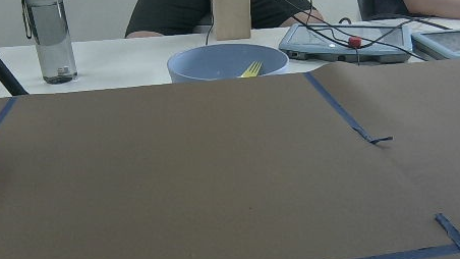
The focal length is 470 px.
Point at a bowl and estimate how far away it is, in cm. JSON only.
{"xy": [214, 62], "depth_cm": 83.3}
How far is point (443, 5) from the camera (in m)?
1.393
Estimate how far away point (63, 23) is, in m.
0.940
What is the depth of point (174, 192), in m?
0.416
